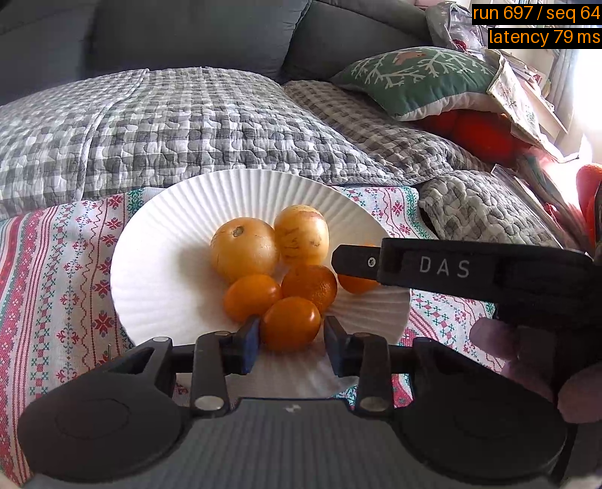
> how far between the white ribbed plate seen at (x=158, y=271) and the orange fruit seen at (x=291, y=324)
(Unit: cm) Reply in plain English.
About 10.1 centimetres apart.
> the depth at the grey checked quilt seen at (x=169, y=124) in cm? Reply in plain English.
27.7 centimetres or so.
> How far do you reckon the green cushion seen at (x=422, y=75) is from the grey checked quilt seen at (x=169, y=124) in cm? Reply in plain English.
approx 41.6 centimetres
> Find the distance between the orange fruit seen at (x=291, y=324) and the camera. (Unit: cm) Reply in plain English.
It's 14.9 centimetres away.
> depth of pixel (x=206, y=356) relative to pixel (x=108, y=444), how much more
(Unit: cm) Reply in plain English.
It's 5.2 centimetres farther away.
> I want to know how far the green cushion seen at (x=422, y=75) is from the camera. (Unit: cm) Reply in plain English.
About 37.6 centimetres from the camera.
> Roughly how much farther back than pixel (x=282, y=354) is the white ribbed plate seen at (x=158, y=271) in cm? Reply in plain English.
The white ribbed plate seen at (x=158, y=271) sits 2.6 centimetres further back.
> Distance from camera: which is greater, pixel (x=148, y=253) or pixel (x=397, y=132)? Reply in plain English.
Looks like pixel (x=397, y=132).
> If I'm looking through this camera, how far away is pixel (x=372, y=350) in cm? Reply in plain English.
Looks like 9.4 centimetres.
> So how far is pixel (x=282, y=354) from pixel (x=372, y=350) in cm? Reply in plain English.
Straight line: 7.3 centimetres.
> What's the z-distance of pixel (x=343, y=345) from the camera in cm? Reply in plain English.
10.9 centimetres, roughly.
